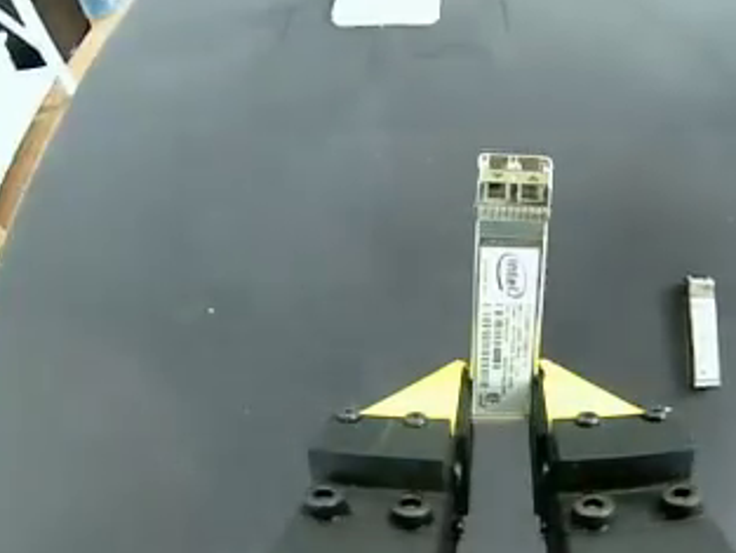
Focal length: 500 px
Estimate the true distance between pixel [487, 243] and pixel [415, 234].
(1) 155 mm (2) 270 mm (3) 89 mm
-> (1)
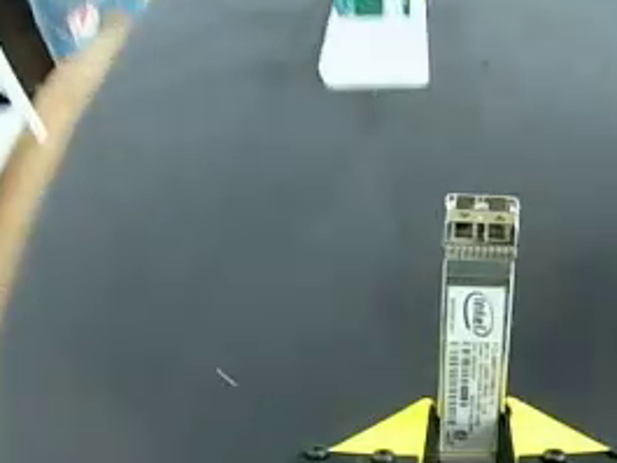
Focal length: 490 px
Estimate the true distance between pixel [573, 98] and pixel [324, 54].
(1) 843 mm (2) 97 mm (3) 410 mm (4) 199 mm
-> (4)
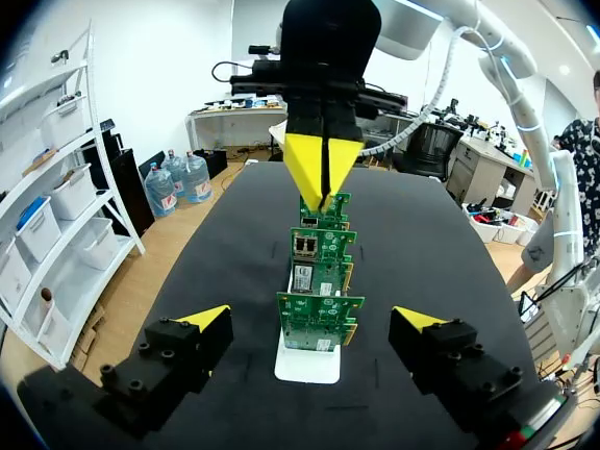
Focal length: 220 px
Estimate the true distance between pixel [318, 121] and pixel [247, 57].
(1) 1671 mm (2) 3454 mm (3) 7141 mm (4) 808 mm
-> (2)
